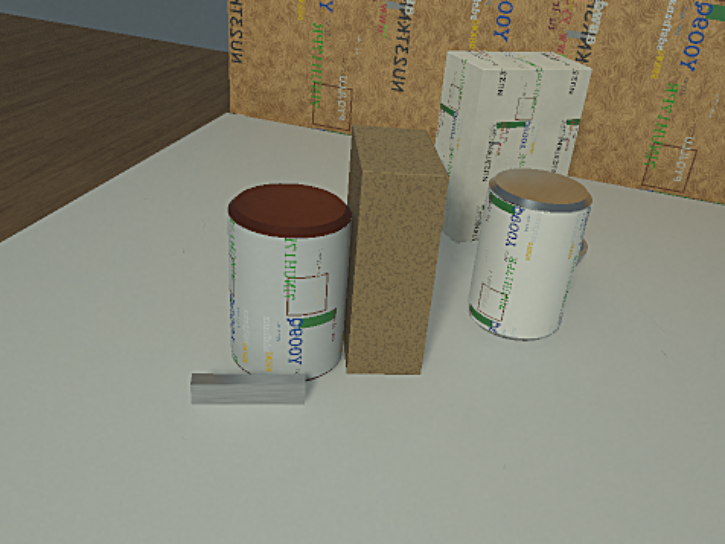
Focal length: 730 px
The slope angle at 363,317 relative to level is 90 degrees.
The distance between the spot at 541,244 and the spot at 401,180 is 0.128 meters.
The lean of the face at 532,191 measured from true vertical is 90 degrees.
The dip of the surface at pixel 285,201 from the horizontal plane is 0 degrees.
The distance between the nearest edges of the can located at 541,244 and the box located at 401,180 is 0.048 meters.
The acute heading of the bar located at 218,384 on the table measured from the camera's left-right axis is 5 degrees.
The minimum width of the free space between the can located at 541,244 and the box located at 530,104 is 0.094 meters.
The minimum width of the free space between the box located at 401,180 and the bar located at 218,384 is 0.035 meters.
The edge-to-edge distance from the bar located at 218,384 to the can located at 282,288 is 0.006 meters.
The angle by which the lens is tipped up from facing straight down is 62 degrees.
